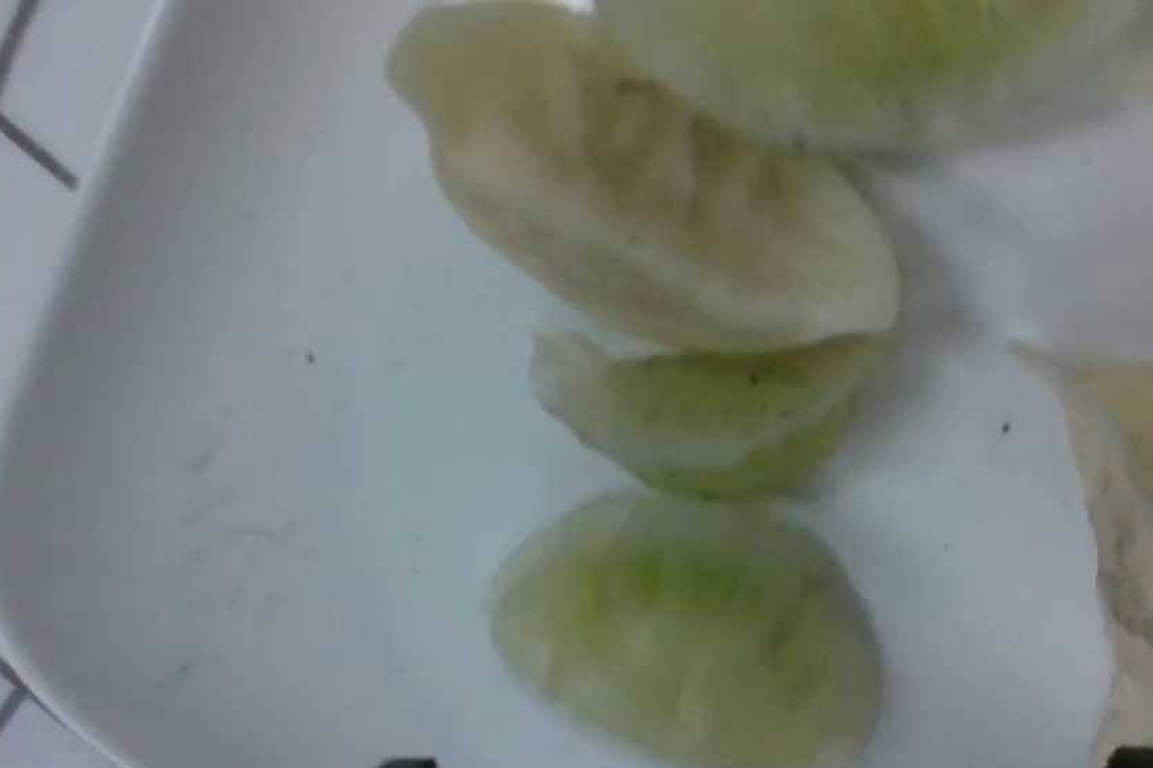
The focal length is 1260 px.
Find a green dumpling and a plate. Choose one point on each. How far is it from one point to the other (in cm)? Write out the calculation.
Green dumpling: at (684, 631), depth ≈ 17.4 cm
Plate: at (212, 459), depth ≈ 19.6 cm
Difference across the image ≈ 7.8 cm
Depth difference = 19.6 − 17.4 = 2.2 cm
Total distance = √(difference across the image² + depth difference²) = √(7.8² + 2.2²) = 8.1 cm
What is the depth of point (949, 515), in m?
0.175
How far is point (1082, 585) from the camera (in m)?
0.174
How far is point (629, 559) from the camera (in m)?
0.180
